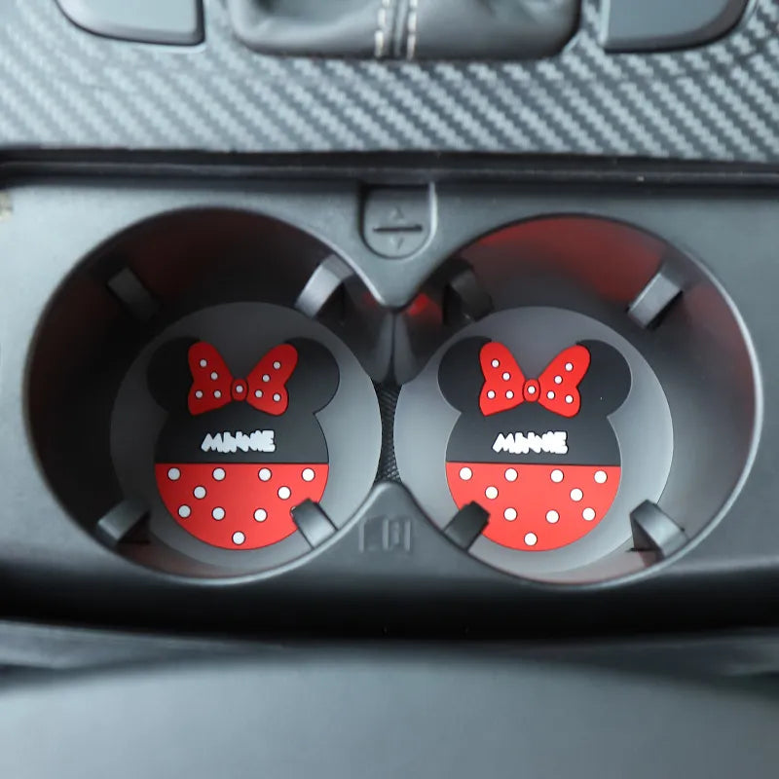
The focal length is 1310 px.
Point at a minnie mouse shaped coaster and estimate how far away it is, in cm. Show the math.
Position in the image: (537, 437)
Edges: (412, 381), (659, 494)
Span in pixels = sqrt((659 - 412)^2 + (494 - 381)^2) = 272 px
Physical span: about 6.3 cm
Depth = focal length * physical span / span in pixels = 1310 * 6.3 / 272 = 30.3 cm
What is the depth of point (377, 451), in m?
0.307
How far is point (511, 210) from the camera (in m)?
0.279
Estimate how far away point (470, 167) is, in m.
0.276
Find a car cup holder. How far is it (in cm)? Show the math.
Position in the image: (575, 400)
Edges: (514, 573), (634, 228)
Span in pixels = sqrt((634 - 514)^2 + (573 - 228)^2) = 365 px
Physical span: about 8.4 cm
Depth = focal length * physical span / span in pixels = 1310 * 8.4 / 365 = 30.1 cm
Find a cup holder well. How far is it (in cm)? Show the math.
Position in the image: (241, 328)
Edges: (112, 547), (296, 229)
Span in pixels = sqrt((296 - 112)^2 + (547 - 229)^2) = 367 px
Physical span: about 8.4 cm
Depth = focal length * physical span / span in pixels = 1310 * 8.4 / 367 = 30.0 cm
